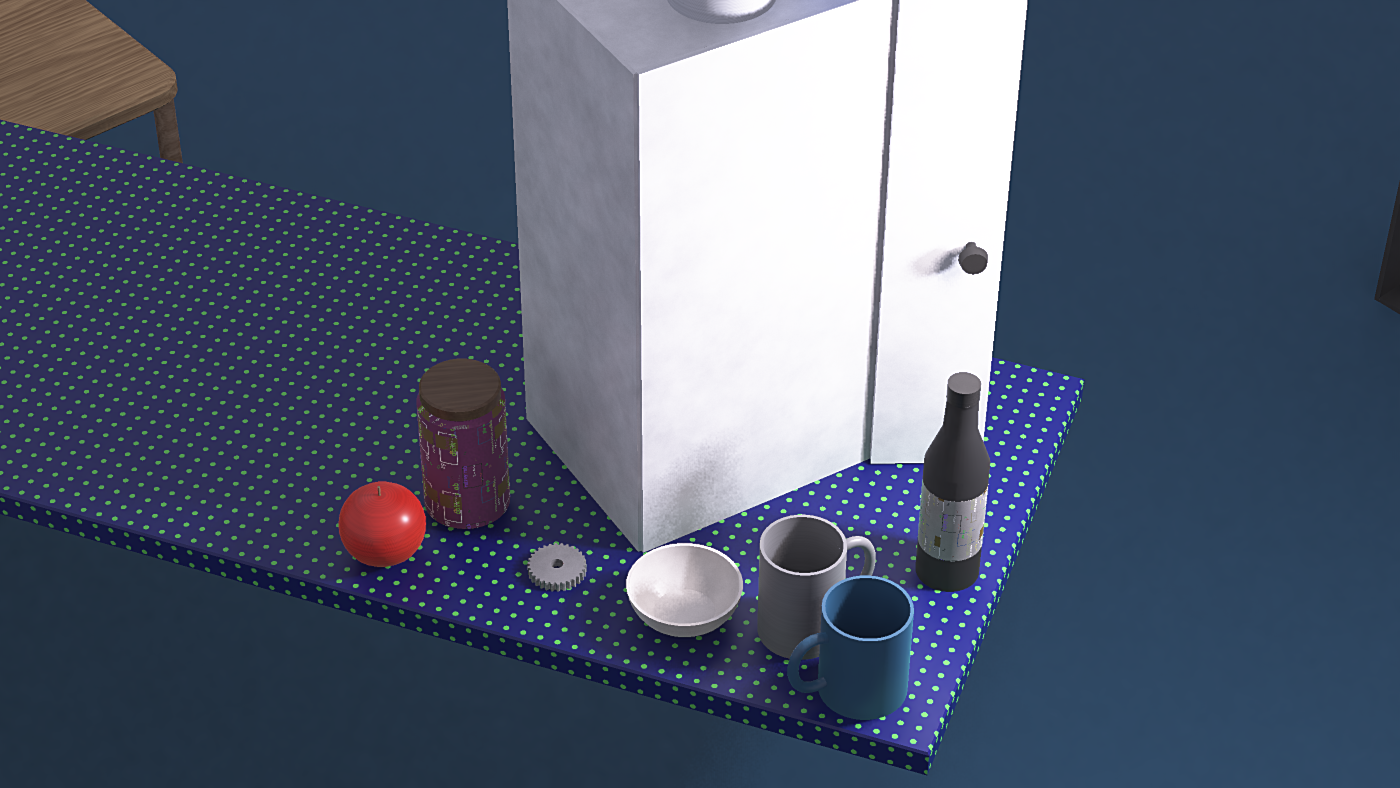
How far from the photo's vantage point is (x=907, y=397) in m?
2.648

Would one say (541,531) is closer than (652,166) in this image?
No

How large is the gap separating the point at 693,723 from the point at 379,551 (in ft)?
2.901

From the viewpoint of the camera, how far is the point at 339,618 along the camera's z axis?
11.410 ft

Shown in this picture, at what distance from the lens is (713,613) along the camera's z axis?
2546mm

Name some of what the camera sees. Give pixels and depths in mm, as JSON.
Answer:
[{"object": "bottle", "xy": [954, 493], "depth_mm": 2493}, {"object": "jar", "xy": [463, 443], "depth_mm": 2554}]

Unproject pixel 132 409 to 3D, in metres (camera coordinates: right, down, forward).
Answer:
(-0.566, 0.015, 2.760)

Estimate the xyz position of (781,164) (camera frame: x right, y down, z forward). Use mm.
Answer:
(71, -200, 2406)

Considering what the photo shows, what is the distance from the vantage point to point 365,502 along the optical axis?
2.555 m

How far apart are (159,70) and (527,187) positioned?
1.194m

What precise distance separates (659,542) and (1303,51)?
2.206 metres

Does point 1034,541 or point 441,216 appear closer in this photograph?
point 1034,541

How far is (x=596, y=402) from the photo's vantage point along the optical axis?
257.5 centimetres

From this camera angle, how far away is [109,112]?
138.32 inches

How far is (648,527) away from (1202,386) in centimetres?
144.5

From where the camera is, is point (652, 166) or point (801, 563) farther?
point (801, 563)

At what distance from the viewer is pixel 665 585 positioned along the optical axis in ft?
8.420

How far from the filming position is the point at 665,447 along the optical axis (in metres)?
2.541
